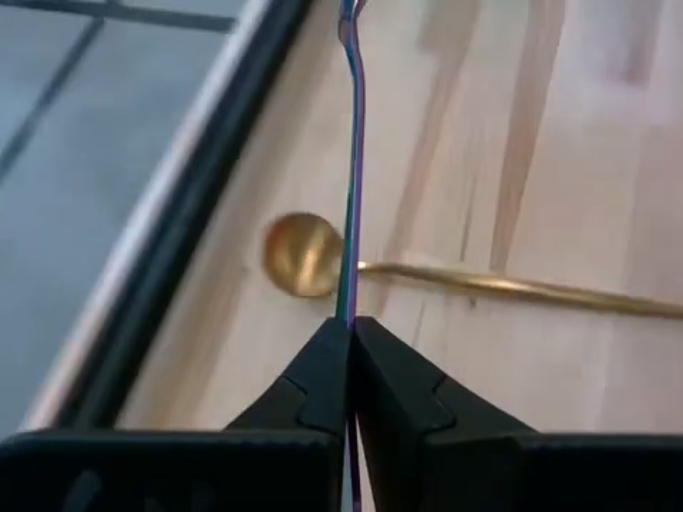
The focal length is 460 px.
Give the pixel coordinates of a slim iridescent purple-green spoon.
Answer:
(356,169)

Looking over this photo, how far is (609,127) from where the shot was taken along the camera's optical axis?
0.719 ft

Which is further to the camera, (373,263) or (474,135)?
(474,135)

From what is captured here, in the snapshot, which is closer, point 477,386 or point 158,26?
point 477,386

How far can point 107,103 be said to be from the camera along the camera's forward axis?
1.538 m

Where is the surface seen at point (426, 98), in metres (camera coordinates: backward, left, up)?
(-0.240, -0.043, 0.081)

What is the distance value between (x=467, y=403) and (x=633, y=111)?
212 mm

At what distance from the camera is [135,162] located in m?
1.418

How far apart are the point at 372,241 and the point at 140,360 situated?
0.388ft

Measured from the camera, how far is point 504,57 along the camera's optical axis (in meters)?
0.243

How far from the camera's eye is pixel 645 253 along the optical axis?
0.637 feet

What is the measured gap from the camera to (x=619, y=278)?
192mm

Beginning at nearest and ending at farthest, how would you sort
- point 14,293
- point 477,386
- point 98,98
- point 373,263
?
point 477,386 → point 373,263 → point 14,293 → point 98,98

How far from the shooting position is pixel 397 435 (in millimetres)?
69

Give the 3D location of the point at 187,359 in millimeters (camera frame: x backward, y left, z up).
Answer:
(-202, 69, -46)

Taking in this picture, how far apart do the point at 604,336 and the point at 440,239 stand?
0.074 m

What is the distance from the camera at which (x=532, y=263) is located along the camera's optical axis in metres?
0.199

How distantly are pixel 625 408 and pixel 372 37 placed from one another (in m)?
0.218
